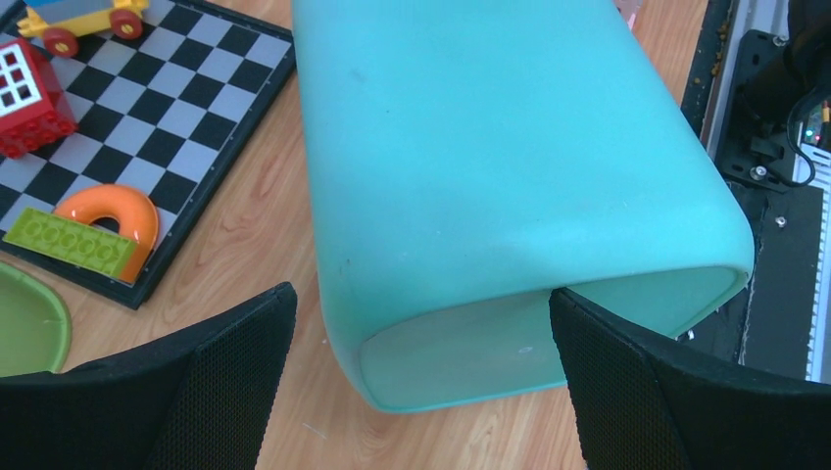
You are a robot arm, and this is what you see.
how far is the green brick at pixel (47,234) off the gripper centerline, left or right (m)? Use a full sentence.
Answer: I need to move sideways to line up with the green brick at pixel (47,234), and the move is 0.305 m to the left.
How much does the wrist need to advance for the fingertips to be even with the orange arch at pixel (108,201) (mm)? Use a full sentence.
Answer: The axial distance from the jaws to the orange arch at pixel (108,201) is 172 mm.
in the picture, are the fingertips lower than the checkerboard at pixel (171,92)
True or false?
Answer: True.
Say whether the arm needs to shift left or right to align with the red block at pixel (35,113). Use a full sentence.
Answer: Measured against the claw, the red block at pixel (35,113) lies left.
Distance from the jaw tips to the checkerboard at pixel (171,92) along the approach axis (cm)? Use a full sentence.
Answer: The gripper's remaining advance to be level with the checkerboard at pixel (171,92) is 29.7 cm.
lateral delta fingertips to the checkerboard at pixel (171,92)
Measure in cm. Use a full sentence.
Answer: Measured sideways from the fingers, the position of the checkerboard at pixel (171,92) is 25.7 cm to the left.
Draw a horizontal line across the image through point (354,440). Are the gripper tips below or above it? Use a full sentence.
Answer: In the image, the gripper tips are above point (354,440).
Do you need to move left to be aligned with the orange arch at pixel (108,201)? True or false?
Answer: true
